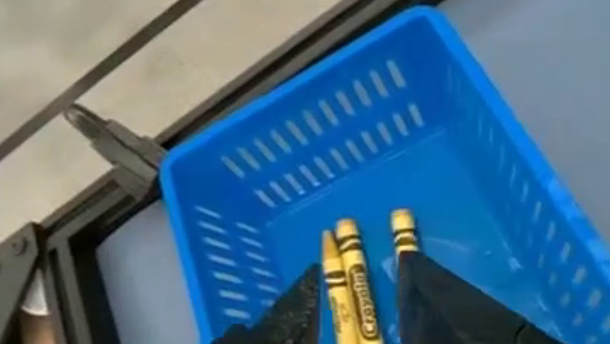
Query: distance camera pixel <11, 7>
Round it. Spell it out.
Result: one hundred ninety-five centimetres
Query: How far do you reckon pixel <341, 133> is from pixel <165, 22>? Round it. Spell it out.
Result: one hundred forty-nine centimetres
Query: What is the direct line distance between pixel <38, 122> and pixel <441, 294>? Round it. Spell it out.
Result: one hundred seventy-five centimetres
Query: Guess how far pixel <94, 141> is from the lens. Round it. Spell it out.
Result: twenty-six centimetres
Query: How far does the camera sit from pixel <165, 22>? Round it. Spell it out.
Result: one hundred fifty-eight centimetres
